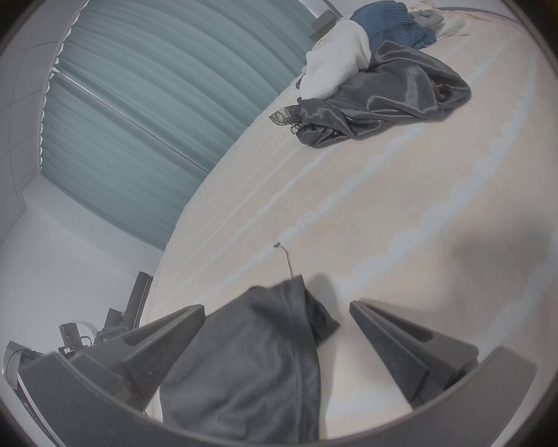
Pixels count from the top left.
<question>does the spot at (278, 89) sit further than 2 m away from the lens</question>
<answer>Nope</answer>
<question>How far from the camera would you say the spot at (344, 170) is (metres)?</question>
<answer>0.161 m</answer>
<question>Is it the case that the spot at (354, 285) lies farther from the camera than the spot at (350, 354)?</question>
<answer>Yep</answer>
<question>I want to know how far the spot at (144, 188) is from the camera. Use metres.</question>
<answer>1.479 m</answer>
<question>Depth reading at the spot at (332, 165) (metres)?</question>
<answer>0.179 m</answer>
